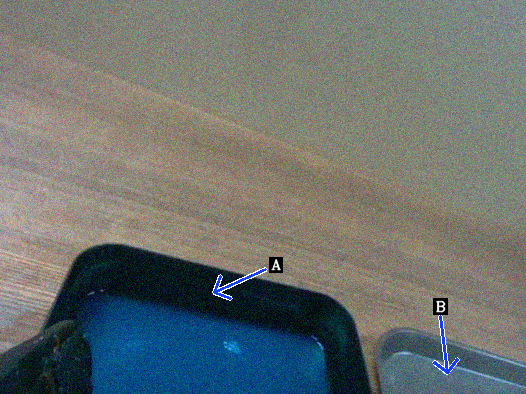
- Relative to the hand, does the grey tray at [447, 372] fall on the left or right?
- Right
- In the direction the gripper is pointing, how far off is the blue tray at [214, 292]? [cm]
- 17.3 centimeters
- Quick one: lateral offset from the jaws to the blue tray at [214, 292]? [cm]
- Left: 6.7 centimeters
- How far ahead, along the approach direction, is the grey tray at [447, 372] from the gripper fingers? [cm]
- 19.6 centimeters
